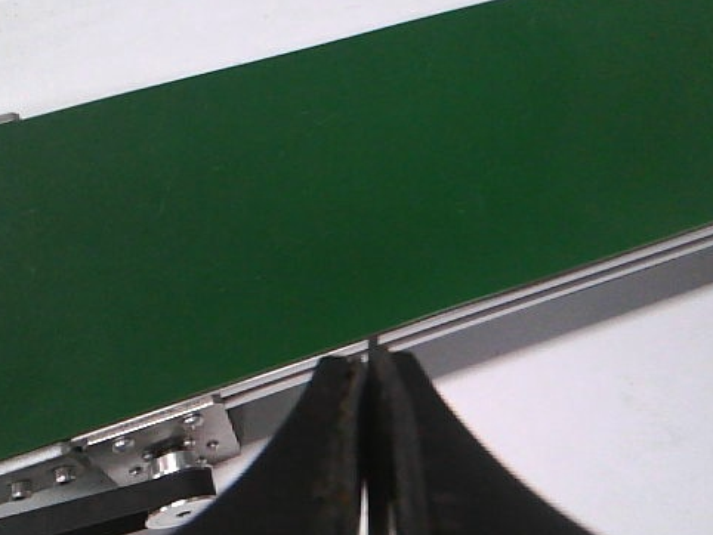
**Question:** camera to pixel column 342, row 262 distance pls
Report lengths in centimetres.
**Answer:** about 28.8 cm

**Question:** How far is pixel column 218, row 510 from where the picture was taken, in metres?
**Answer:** about 0.074 m

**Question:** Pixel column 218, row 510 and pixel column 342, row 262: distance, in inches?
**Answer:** about 8.5 in

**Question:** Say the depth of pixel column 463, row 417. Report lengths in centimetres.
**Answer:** about 32.9 cm

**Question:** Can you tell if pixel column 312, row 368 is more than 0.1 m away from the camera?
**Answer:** yes

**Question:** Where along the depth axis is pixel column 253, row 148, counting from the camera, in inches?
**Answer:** about 12.4 in

